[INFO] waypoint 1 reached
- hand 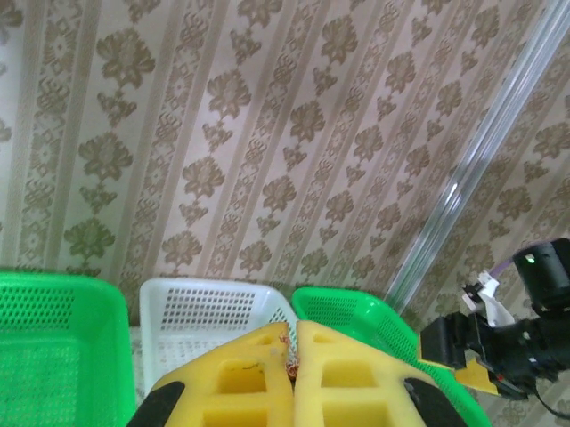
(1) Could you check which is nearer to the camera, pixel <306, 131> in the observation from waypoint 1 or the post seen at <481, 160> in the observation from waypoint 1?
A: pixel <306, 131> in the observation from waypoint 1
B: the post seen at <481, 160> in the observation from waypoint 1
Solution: A
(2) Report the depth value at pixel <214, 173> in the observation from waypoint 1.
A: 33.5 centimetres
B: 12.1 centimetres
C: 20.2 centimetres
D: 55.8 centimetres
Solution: D
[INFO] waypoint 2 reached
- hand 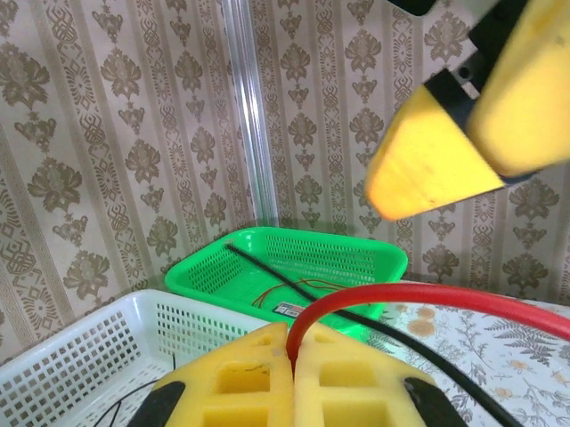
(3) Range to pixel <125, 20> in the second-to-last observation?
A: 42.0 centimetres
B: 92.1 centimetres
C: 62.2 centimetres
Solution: A
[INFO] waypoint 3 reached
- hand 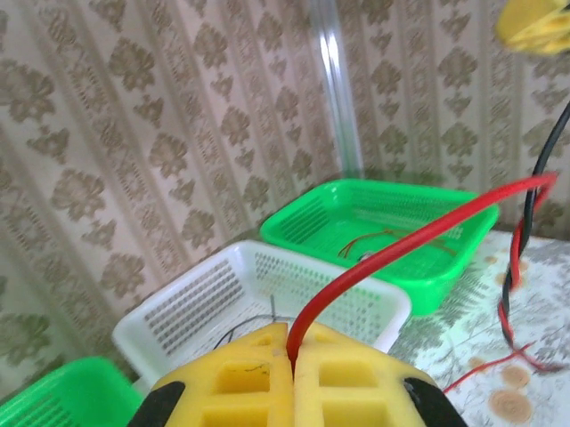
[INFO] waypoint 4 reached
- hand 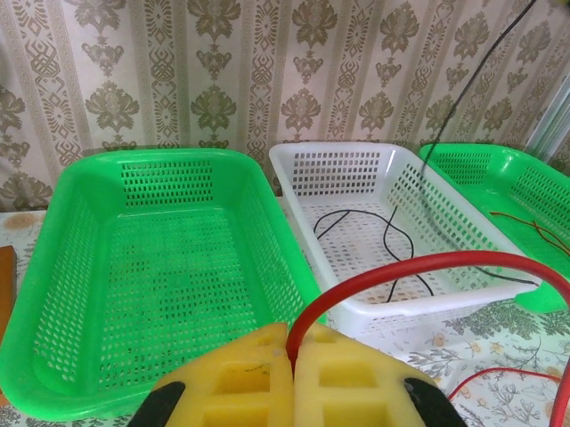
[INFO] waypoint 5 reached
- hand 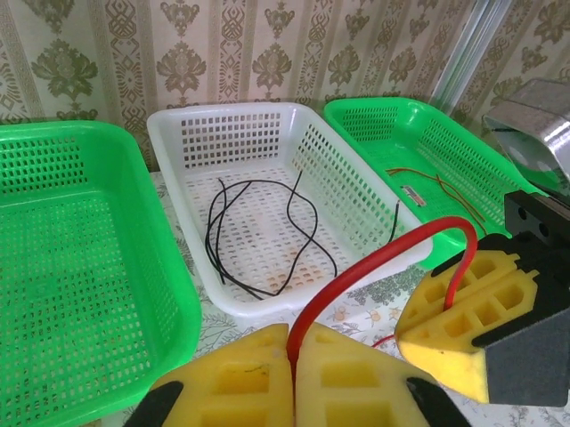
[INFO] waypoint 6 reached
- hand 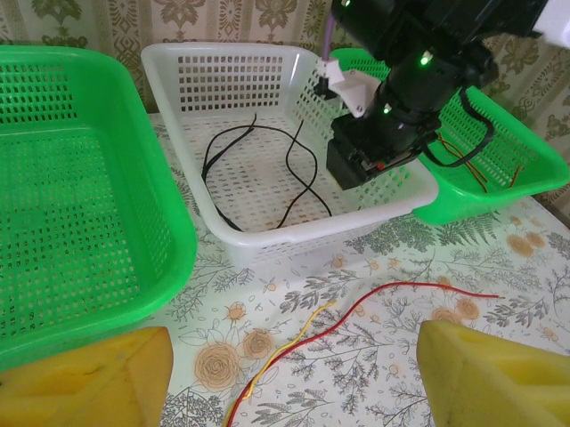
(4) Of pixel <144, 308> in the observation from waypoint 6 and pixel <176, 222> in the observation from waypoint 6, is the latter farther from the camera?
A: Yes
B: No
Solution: A
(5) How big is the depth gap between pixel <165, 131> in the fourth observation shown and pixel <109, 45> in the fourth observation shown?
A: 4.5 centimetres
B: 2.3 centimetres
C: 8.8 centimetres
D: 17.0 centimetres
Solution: C
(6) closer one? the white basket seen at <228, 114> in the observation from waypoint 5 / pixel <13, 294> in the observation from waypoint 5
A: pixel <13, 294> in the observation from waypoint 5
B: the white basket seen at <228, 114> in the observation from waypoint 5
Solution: A
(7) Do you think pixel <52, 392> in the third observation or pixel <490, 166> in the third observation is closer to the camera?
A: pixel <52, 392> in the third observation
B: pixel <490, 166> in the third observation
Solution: A
